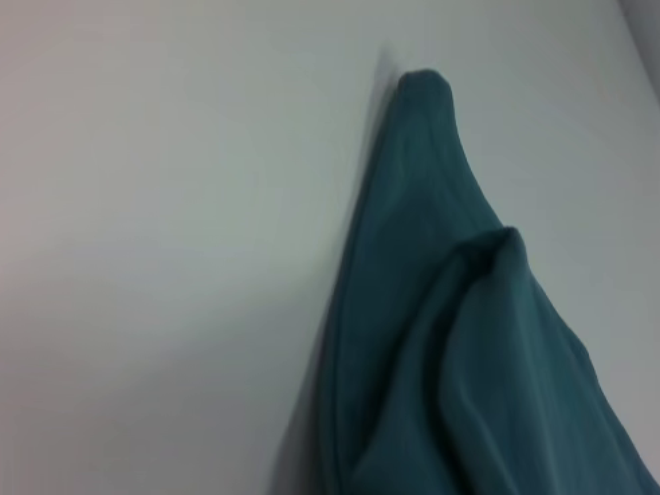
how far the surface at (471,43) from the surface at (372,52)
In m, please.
0.129 m or so.
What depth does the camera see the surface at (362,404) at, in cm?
That's 24.6 cm.
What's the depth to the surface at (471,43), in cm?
Roughly 43.7 cm from the viewpoint.
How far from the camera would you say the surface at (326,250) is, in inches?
It's roughly 10.2 in from the lens.
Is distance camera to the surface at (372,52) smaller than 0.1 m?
Nope.
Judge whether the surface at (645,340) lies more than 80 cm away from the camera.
Nope.
